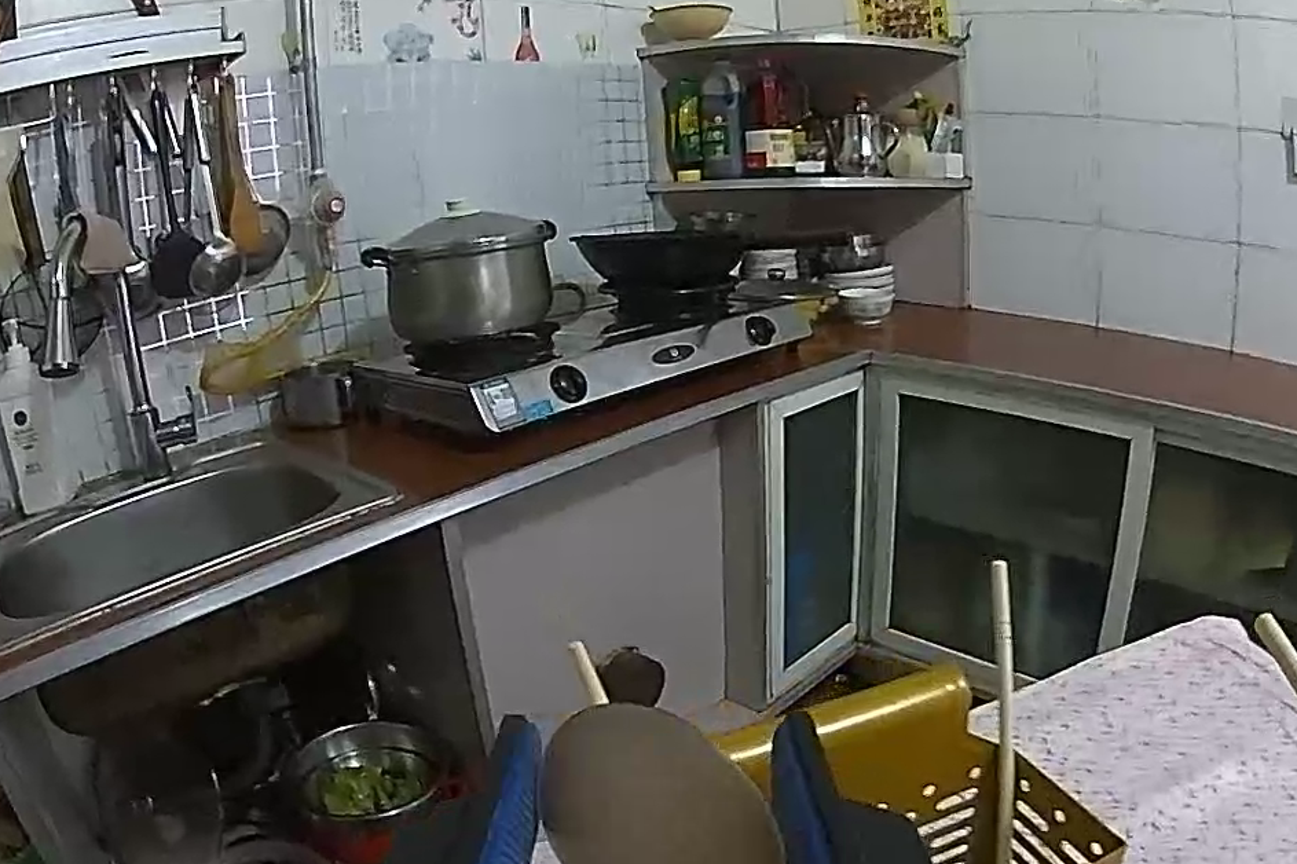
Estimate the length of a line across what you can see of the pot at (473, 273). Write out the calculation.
Actual size ≈ 22.6 cm
Edges: (388, 281), (545, 258)
Size in the image = √((545 - 388)² + (281 - 258)²) = 159 px
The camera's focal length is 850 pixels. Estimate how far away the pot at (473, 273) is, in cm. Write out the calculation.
Depth = focal length · actual size / size in the image = 850 · 22.6 / 159 = 120.8 cm
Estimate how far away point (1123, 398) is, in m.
1.189
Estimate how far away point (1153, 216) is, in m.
1.505
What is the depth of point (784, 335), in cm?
143.3
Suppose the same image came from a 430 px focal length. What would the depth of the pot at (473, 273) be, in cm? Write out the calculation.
Depth = focal length · actual size / size in the image = 430 · 22.6 / 159 = 61.1 cm
